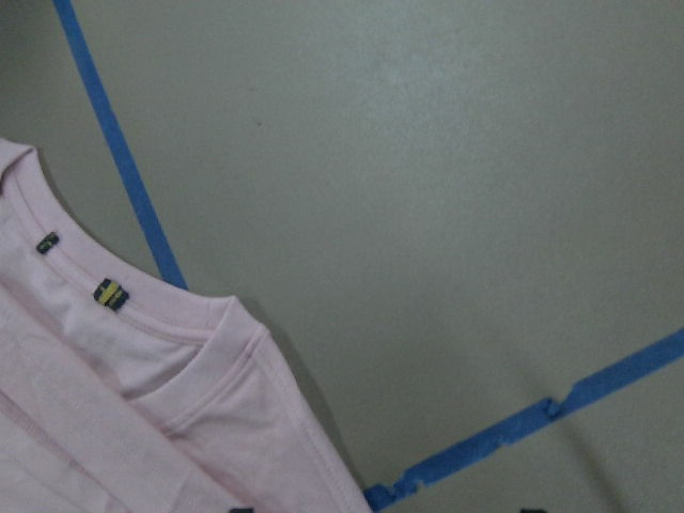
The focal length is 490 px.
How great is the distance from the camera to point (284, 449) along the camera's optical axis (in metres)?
0.220

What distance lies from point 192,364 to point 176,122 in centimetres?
13.0

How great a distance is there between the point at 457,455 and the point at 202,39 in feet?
0.827

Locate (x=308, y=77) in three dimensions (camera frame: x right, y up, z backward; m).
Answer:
(-0.019, 0.094, -0.261)

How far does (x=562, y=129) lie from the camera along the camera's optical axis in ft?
0.764

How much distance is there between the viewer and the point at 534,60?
243 mm

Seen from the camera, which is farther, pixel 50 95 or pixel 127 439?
pixel 50 95

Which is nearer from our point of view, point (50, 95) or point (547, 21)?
point (547, 21)

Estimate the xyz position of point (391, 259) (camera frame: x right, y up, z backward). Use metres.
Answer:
(0.023, -0.002, -0.232)

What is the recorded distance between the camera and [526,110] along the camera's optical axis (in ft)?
0.781

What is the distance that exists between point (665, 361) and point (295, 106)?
207mm

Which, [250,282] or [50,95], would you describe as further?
[50,95]

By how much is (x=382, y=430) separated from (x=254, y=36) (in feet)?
0.705

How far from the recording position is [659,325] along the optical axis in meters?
0.207

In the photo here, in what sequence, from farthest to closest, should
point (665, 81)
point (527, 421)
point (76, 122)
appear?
point (76, 122), point (665, 81), point (527, 421)

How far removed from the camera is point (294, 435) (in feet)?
0.723

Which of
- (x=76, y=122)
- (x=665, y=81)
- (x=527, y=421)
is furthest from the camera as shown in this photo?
(x=76, y=122)

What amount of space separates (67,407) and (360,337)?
14.8 centimetres

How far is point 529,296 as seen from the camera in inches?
8.59

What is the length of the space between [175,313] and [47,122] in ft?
0.463

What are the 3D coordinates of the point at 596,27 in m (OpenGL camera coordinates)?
(0.124, 0.112, -0.242)

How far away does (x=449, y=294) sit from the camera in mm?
224

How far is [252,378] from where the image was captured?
229mm
